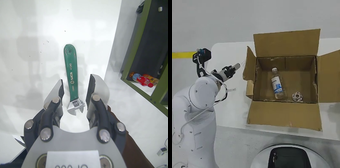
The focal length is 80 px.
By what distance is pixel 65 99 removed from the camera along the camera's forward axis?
17.6 cm

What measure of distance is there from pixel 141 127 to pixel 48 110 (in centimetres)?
163.1

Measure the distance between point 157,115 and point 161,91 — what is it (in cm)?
113.2

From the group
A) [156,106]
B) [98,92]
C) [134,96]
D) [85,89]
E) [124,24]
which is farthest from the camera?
[134,96]

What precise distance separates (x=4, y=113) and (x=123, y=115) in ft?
4.053

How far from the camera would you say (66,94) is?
0.169 meters

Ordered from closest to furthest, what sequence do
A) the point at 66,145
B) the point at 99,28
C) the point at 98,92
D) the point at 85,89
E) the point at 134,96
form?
1. the point at 66,145
2. the point at 98,92
3. the point at 99,28
4. the point at 85,89
5. the point at 134,96

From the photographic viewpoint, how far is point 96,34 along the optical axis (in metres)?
0.121

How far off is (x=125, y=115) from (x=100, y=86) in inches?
47.45

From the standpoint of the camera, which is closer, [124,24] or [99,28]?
[99,28]

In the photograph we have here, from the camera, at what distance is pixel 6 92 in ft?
0.532

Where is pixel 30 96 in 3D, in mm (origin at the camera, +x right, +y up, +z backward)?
(-124, -30, -169)

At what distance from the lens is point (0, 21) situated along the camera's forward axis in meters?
0.098

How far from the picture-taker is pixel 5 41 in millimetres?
113

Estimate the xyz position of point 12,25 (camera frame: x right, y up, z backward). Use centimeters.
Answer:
(-11.4, 9.5, -10.4)

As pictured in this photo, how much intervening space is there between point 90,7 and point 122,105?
109.9cm

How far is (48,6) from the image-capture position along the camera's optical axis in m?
0.098

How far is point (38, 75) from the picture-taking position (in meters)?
0.147

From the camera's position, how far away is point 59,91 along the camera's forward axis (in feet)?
0.331

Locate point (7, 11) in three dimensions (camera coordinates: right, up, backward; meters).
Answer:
(-0.118, 0.113, -0.094)

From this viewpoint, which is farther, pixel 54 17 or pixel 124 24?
pixel 124 24

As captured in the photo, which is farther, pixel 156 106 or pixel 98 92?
pixel 156 106

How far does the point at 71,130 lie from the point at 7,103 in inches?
7.36
